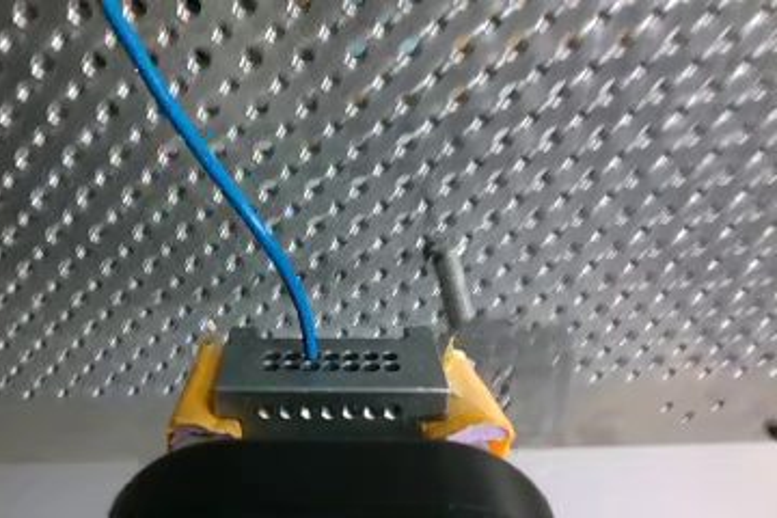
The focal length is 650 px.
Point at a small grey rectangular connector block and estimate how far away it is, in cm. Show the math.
Location: (365, 393)
Endpoints: (216, 383), (445, 383)
Span in pixels = 445 - 216 = 229 px
True span ≈ 4.1 cm
Distance from the camera = focal length × true span / span in pixels = 650 × 4.1 / 229 = 11.6 cm
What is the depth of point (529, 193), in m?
0.29
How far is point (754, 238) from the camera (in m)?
0.31
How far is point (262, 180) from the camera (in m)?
0.28
